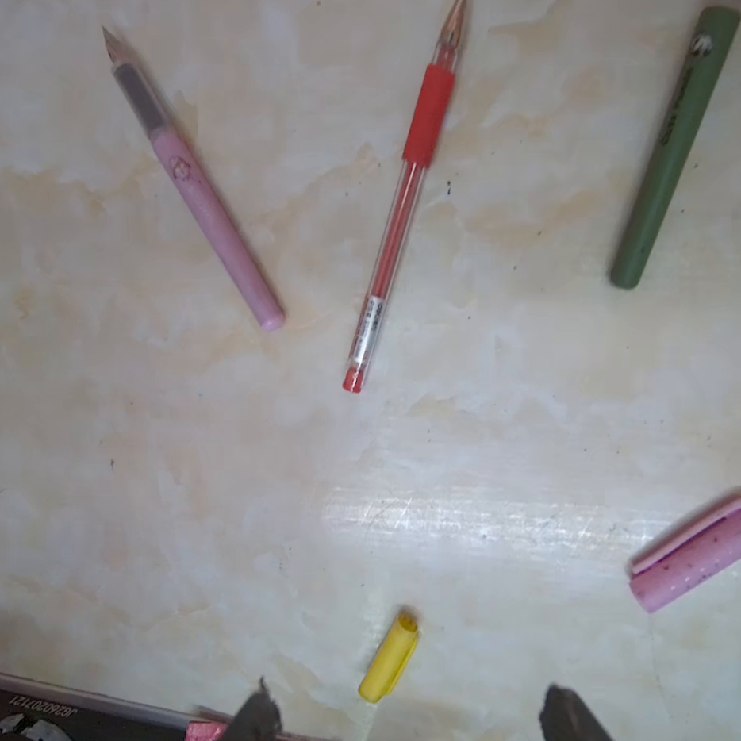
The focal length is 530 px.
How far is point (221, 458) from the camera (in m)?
0.247
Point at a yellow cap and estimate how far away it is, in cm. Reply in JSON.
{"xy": [398, 645], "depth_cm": 23.8}
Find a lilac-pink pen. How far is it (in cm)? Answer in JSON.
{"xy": [171, 149], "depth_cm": 20.8}
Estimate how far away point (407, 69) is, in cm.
19.2
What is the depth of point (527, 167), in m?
0.191
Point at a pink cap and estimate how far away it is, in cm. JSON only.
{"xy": [727, 532], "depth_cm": 19.6}
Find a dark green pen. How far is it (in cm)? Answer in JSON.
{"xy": [721, 13], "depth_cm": 16.0}
